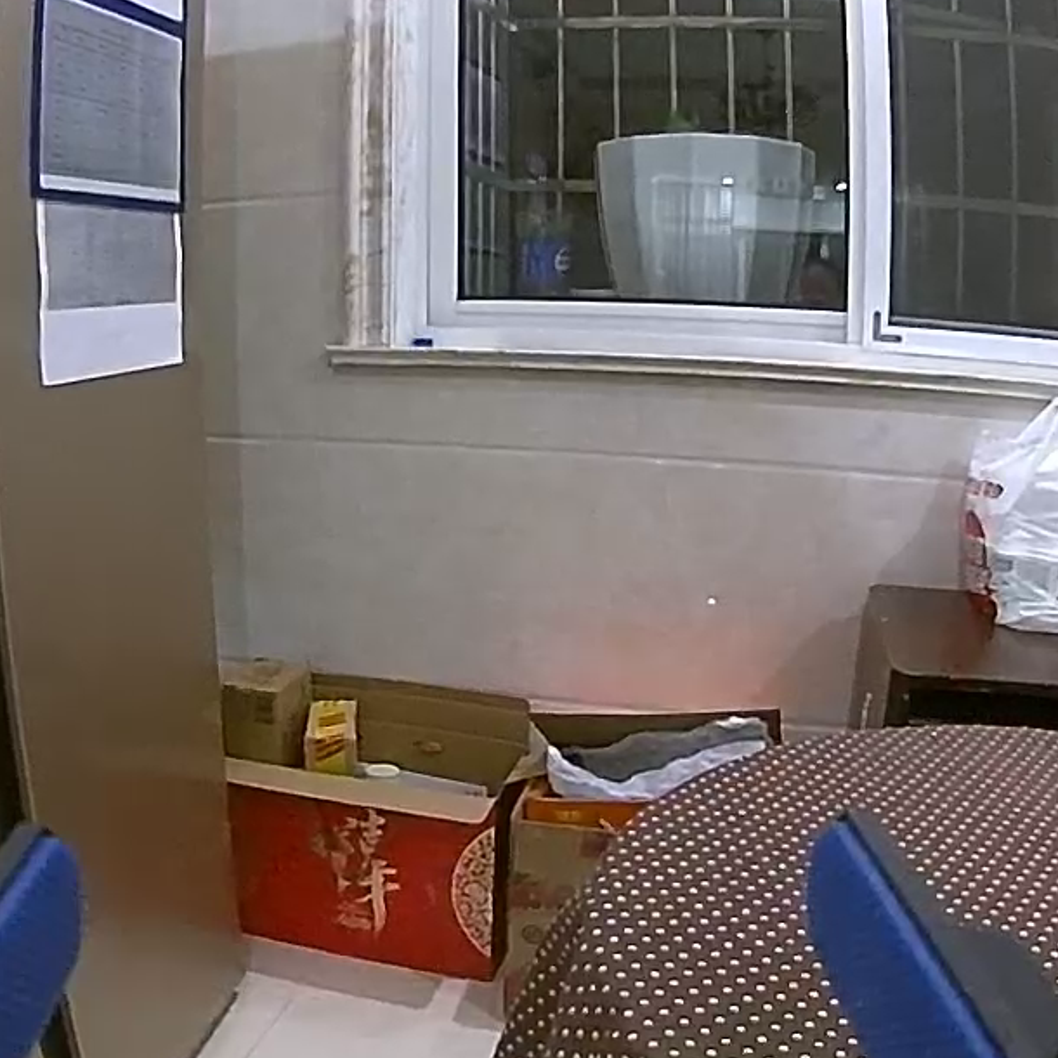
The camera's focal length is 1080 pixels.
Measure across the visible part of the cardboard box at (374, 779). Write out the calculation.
Real size ≈ 45.5 cm
Edge pixels: (346, 954), (390, 680)
Size in the image = √((390 - 346)² + (954 - 680)²) = 278 px
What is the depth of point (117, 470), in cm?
112.9
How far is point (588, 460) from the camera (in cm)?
159.1
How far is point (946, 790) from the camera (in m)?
0.68
